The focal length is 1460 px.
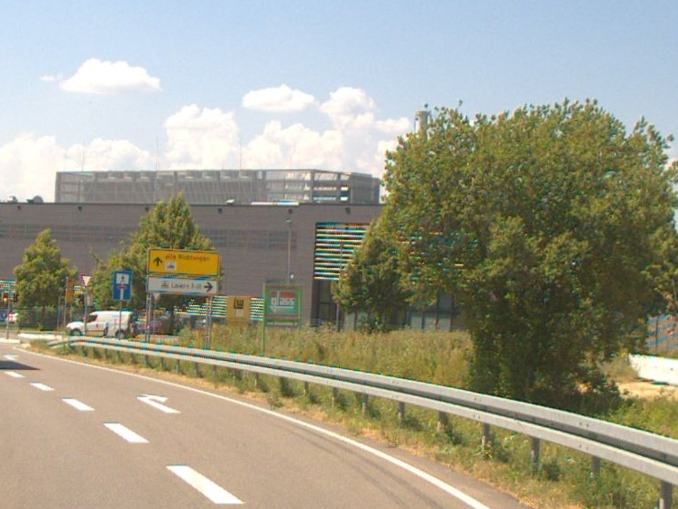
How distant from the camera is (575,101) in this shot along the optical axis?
129 ft

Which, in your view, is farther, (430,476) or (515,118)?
(515,118)

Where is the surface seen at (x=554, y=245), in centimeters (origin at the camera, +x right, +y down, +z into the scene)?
(484, -16, 3399)

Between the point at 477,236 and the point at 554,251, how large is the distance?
2.70 m

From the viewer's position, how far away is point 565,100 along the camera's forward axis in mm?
36800

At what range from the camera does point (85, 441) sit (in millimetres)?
17819

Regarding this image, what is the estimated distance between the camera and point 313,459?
16385mm

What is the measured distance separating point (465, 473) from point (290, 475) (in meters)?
1.98

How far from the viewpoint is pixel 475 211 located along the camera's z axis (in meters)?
35.7

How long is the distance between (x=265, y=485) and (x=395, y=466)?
2597 millimetres

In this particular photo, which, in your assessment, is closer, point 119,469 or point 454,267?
point 119,469

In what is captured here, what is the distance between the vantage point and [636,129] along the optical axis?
37812mm

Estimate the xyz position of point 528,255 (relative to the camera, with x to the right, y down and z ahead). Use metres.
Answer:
(4.30, 0.05, 34.24)

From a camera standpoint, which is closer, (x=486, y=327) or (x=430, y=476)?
(x=430, y=476)

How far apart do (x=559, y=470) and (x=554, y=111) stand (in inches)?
894

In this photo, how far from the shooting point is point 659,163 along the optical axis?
35229mm

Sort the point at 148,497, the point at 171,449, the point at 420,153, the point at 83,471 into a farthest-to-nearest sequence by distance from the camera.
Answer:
the point at 420,153
the point at 171,449
the point at 83,471
the point at 148,497

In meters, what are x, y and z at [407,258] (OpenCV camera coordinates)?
(1.80, 0.11, 39.62)

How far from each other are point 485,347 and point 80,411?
16.3 metres

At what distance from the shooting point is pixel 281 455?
16.9 m

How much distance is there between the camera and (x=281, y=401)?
84.2 ft

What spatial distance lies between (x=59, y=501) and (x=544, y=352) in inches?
989

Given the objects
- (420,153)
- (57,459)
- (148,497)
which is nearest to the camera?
(148,497)
